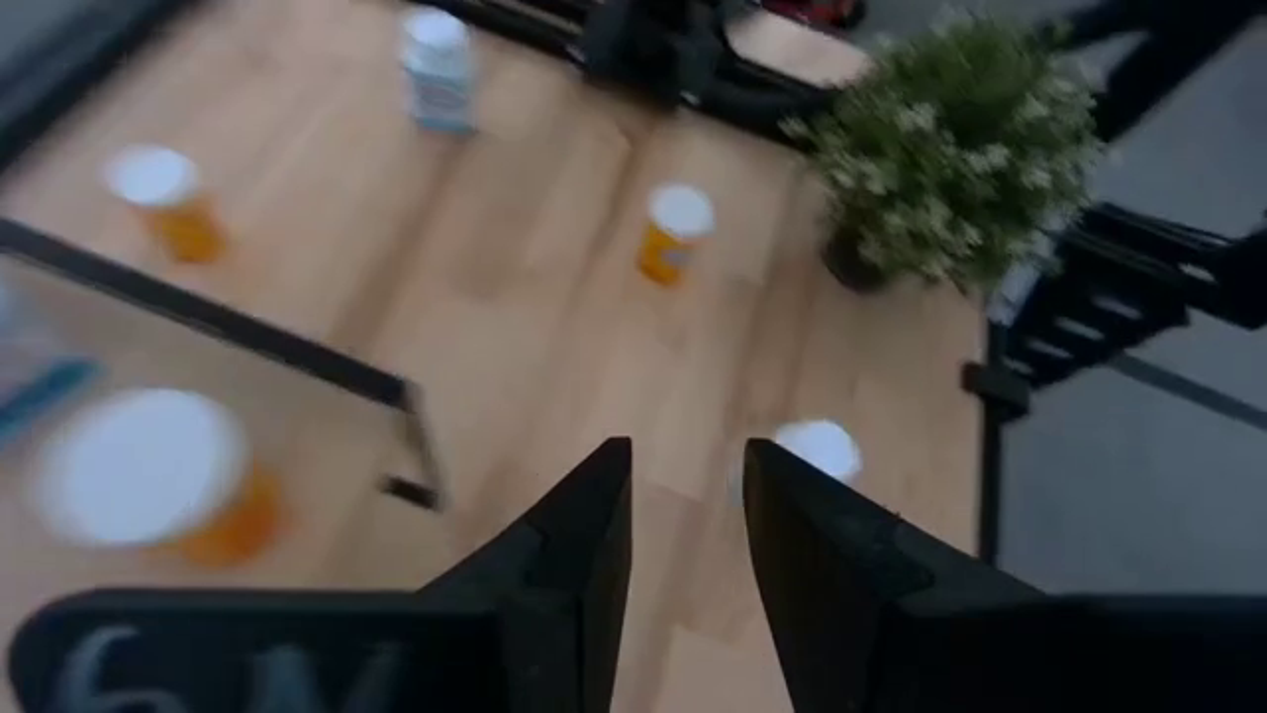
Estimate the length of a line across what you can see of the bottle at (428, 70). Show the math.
Real span ~ 4.9 cm
Opposite edges: (404, 70), (472, 70)
Span in pixels = 472 - 404 = 68 px
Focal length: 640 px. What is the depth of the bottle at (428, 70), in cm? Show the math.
Distance from the camera = focal length * real span / span in pixels = 640 * 4.9 / 68 = 46.1 cm
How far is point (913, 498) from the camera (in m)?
0.47
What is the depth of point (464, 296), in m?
0.46
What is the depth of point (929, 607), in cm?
5.7
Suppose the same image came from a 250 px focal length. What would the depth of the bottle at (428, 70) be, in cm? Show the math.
Distance from the camera = focal length * real span / span in pixels = 250 * 4.9 / 68 = 18.0 cm
